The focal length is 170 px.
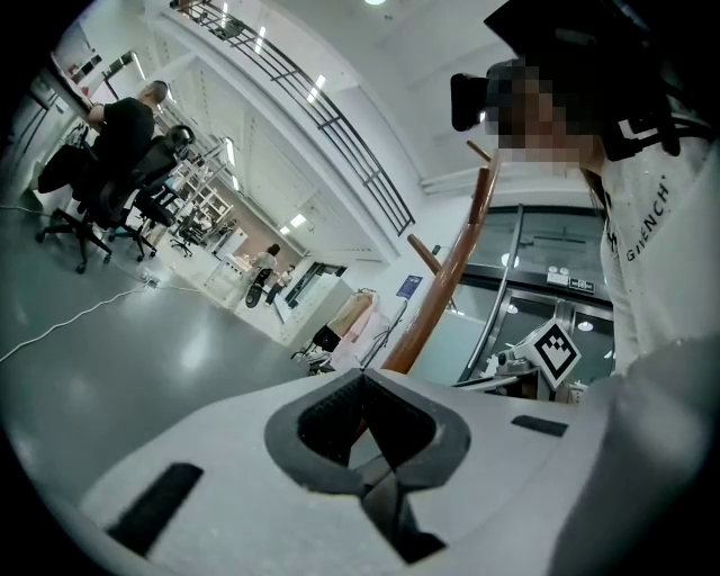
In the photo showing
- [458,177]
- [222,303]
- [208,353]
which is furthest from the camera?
[458,177]

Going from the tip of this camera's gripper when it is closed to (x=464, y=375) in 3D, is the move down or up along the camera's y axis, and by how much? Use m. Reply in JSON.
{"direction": "down", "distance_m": 1.037}

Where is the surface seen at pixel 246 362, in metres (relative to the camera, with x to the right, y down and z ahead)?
(-1.278, 0.849, 1.598)

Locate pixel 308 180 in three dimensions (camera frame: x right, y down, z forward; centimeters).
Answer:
(-103.1, -209.7, 294.2)

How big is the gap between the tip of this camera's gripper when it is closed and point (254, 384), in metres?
1.822

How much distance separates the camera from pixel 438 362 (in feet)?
6.968

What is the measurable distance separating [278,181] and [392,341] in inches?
184.90

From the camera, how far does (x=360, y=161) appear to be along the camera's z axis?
3059 mm

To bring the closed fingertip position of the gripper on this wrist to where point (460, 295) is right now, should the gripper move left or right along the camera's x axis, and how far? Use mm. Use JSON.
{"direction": "right", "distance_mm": 1639}

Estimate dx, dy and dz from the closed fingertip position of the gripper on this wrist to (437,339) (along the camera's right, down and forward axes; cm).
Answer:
(112.1, 72.6, 224.4)

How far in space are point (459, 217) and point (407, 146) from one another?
2.412 meters

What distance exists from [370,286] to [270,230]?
6.191m

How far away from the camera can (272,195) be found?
184.81 inches

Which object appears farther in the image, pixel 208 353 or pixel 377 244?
pixel 377 244

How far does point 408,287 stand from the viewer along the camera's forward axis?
287.6 cm

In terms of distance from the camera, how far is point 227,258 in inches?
137.11

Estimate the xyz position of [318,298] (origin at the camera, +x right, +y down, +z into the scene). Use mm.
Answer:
(-903, 248, 3551)

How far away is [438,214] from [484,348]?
318.9cm

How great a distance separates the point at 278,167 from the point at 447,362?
16.735 ft

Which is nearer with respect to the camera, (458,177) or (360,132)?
(360,132)

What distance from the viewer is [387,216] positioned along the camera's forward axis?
367.4 cm

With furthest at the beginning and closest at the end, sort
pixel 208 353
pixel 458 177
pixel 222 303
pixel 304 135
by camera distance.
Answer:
1. pixel 458 177
2. pixel 222 303
3. pixel 304 135
4. pixel 208 353

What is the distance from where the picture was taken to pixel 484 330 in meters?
1.934

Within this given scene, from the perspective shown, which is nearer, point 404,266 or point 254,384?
point 254,384

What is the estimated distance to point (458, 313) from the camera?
240.7 centimetres

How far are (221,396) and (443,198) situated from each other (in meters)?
5.573

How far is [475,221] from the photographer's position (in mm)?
258
